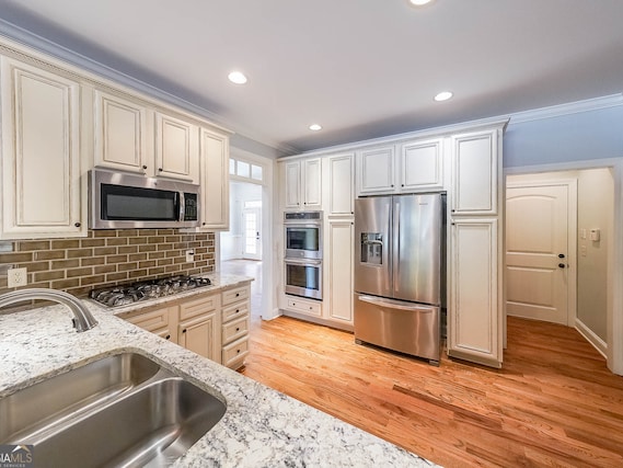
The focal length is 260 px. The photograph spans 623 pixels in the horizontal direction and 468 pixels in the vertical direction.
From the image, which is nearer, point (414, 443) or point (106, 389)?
point (106, 389)

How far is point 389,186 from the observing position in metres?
2.99

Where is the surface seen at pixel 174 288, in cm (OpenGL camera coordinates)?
(-107, -43, -208)

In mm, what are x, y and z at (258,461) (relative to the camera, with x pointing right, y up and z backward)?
(-114, -497, -579)

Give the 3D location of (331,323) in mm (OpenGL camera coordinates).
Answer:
(268, -1205, -3550)

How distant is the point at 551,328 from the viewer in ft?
11.6

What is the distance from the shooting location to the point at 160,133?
6.73 ft

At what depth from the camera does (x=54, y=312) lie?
5.11 ft

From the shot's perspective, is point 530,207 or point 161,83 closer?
point 161,83

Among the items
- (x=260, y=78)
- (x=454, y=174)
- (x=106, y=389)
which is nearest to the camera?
(x=106, y=389)

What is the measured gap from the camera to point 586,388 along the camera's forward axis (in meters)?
2.23

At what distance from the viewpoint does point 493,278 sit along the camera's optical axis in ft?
8.16

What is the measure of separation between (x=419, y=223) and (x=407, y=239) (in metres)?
0.20

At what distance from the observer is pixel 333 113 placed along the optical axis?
284cm

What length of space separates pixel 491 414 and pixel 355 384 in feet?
3.35

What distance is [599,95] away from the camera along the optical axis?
7.79 ft

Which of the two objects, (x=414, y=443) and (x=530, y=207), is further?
(x=530, y=207)

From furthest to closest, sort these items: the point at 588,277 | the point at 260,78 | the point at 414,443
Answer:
the point at 588,277 → the point at 260,78 → the point at 414,443

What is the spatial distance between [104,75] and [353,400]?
3200 millimetres

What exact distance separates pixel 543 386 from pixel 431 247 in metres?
1.49

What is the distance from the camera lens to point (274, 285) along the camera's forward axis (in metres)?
3.92

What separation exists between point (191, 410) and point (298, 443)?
0.51 m

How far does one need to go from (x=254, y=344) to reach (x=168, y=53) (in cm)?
283
